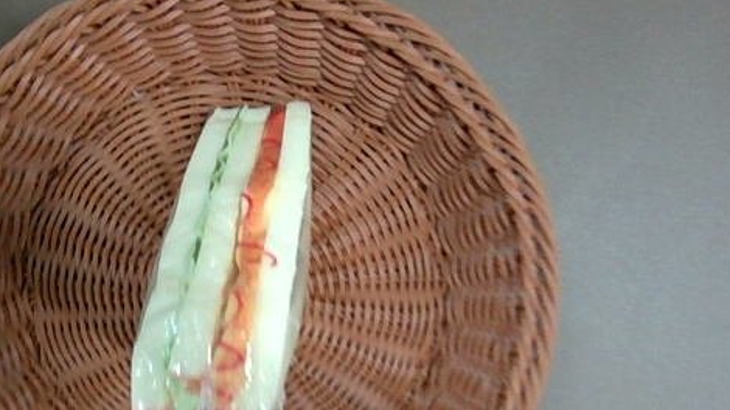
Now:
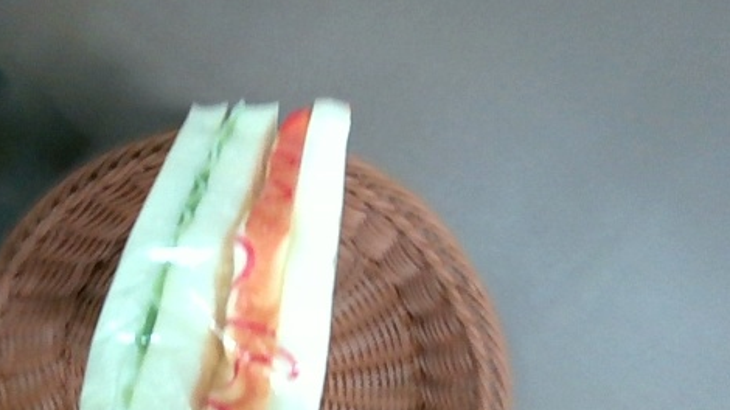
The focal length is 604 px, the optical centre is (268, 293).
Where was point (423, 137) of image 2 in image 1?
out of view
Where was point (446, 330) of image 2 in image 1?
[472, 188]
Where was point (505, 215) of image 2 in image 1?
[520, 58]
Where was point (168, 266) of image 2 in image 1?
moved
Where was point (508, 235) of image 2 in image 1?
[526, 82]
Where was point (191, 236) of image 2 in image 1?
moved
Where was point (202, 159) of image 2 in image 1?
moved
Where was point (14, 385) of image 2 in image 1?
out of view
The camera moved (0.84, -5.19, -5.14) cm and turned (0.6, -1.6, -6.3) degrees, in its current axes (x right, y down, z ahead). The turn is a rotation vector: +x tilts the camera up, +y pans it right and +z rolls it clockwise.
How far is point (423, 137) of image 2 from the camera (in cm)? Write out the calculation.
In image 1: out of view, so can't triangulate
Depth ≈ 33.7 cm
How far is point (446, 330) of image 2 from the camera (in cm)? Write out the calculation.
In image 1: (472, 188)
Lens distortion: small
With the camera's turn undone = (472, 188) rotated by (-0.6, 1.6, 6.3) degrees = (501, 218)
Parallax in y = 218 − 330 = -112 px
Pixels from centre = 218 − 293 = -75 px
Depth = (focal length × move down − pixels from centre × move ahead) ÷ parallax = (604 × (-5.19) − (-75) × (-5.14)) ÷ (-112) = (-3134.76 − 385.5) ÷ (-112) = -3520.26 ÷ (-112) = 31.4 cm
